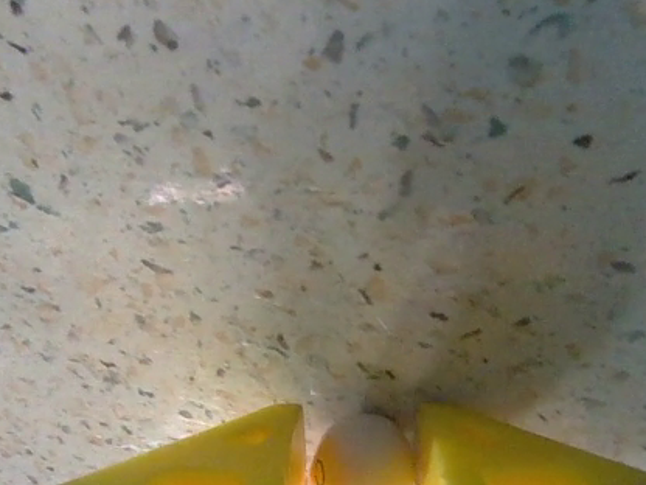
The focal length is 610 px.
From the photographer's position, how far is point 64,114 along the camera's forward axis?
76mm

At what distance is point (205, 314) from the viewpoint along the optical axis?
0.302 feet

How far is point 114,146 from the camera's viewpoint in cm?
7.7

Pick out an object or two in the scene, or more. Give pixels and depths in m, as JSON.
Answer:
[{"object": "speckled counter", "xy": [317, 61], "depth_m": 0.063}, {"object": "whitish earbud", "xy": [361, 474], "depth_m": 0.086}]

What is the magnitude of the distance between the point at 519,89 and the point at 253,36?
0.028m

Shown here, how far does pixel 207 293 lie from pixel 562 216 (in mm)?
50

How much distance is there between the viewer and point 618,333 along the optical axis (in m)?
0.075

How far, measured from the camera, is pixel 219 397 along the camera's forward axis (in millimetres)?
103

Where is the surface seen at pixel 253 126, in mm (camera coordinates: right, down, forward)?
(-8, -13, 70)

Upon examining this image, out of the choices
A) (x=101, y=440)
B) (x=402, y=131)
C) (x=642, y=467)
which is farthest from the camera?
(x=101, y=440)

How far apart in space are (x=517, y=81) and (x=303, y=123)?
0.024 metres

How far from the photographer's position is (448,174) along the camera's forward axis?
0.067 meters

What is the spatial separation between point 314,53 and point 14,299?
0.069m

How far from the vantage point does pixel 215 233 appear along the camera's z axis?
82 mm

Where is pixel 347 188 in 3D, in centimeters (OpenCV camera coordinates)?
(0.3, -0.6, 7.2)

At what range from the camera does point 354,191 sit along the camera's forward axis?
0.235 feet

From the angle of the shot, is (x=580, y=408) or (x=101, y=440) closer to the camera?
(x=580, y=408)

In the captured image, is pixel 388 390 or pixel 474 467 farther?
pixel 388 390
